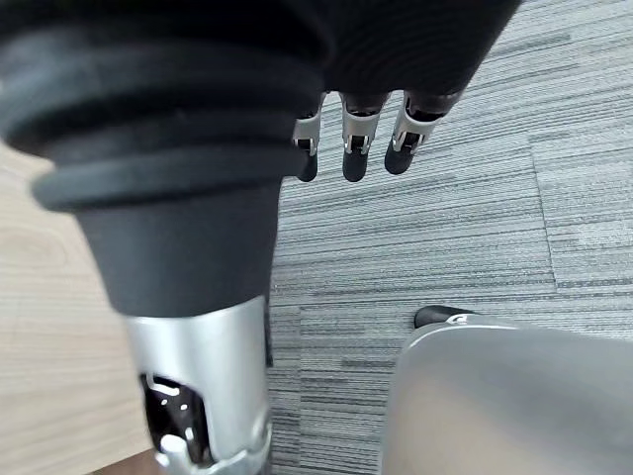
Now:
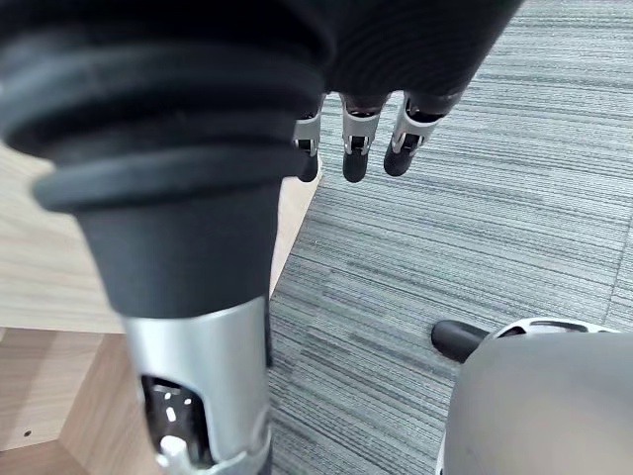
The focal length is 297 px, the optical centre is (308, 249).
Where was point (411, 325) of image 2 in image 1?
[393, 330]
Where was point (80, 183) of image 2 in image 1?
on the gripper
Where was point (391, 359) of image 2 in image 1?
[386, 371]
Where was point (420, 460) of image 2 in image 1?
hidden
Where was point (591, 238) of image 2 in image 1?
[509, 194]
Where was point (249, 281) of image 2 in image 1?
on the gripper
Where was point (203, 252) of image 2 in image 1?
on the gripper
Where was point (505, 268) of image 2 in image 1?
[450, 246]
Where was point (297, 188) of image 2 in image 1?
hidden
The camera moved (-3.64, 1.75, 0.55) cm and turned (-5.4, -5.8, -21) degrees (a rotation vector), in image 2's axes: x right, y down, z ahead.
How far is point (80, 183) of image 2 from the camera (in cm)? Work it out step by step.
In image 1: it moves with the camera, so can't triangulate
Depth ≈ 4.5 cm
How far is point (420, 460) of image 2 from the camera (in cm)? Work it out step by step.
In image 1: hidden, so can't triangulate
Depth ≈ 51.4 cm
